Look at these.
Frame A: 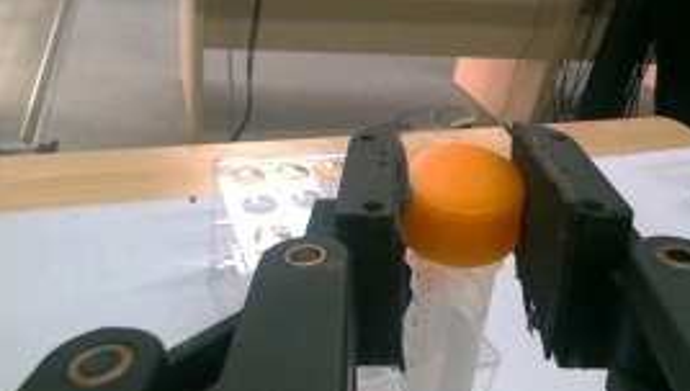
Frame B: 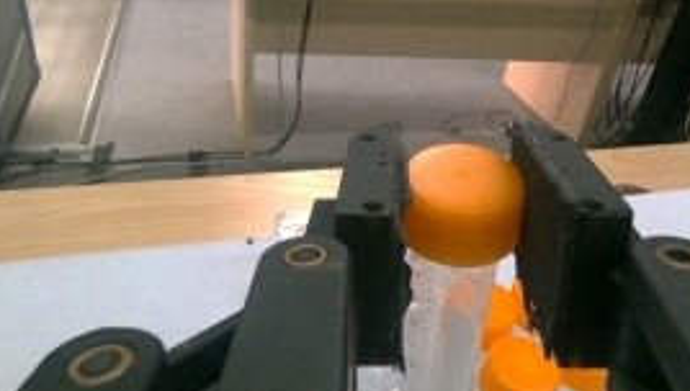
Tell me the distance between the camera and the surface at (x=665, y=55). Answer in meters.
1.375 meters

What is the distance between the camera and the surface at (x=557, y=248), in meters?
0.080 meters

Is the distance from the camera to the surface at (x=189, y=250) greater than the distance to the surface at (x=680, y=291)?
yes

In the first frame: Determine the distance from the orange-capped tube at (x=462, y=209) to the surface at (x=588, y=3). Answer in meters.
1.885 meters

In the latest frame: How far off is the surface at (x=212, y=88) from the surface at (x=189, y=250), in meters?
1.767 meters

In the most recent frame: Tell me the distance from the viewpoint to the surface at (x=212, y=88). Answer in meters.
2.029 meters

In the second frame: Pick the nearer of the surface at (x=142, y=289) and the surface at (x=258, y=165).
the surface at (x=142, y=289)

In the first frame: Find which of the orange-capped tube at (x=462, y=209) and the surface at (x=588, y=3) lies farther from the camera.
the surface at (x=588, y=3)

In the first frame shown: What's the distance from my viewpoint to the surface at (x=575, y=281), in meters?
0.079 meters

